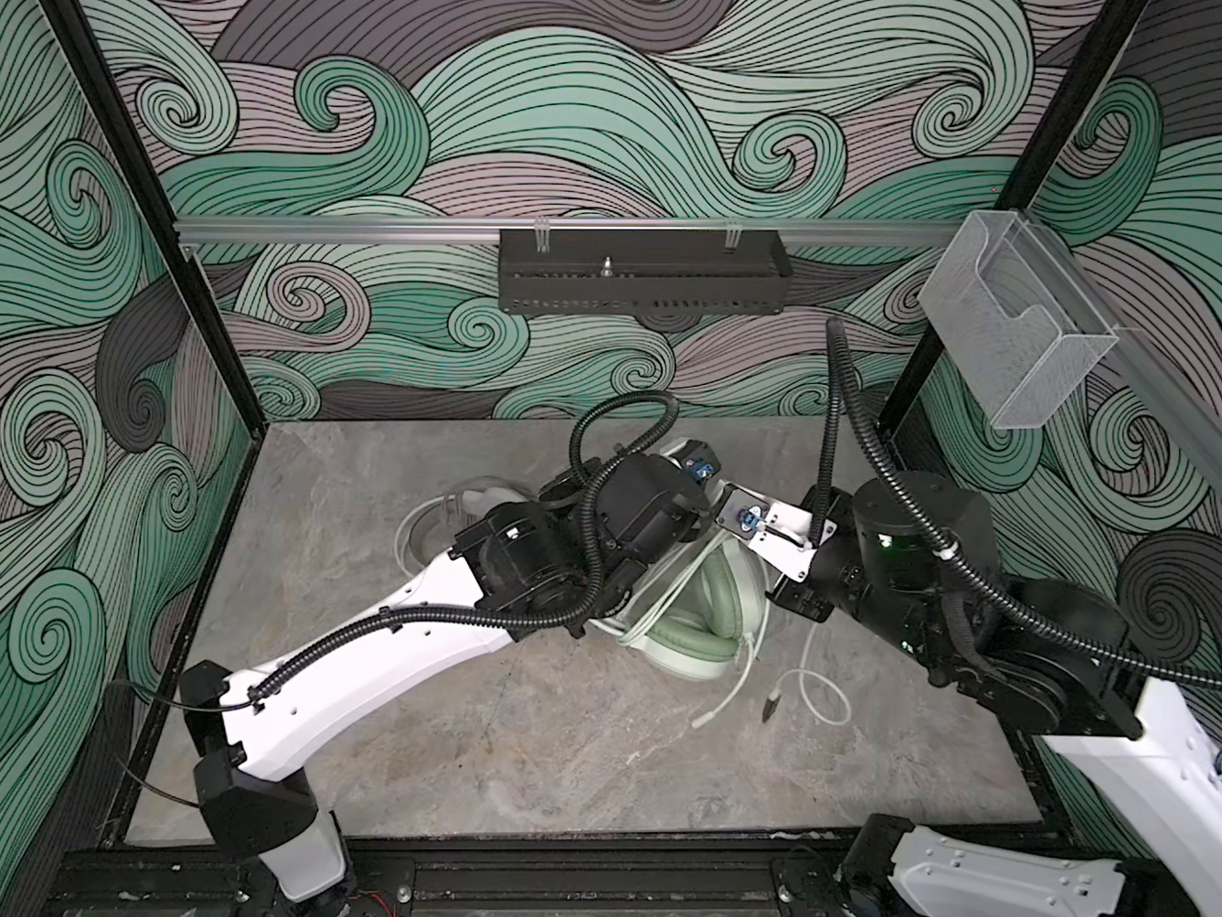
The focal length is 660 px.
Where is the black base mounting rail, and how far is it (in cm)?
(409, 890), 74.5 cm
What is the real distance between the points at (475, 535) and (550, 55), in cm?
68.5
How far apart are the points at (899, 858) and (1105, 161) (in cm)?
85.1
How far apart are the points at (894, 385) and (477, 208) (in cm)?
82.2
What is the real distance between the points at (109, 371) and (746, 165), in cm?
90.4
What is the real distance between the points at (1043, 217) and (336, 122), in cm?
97.0
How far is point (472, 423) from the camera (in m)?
1.26
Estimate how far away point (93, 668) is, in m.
0.84
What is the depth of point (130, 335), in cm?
91.6
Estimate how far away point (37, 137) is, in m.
0.75
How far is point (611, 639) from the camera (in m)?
0.66
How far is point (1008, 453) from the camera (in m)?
0.98
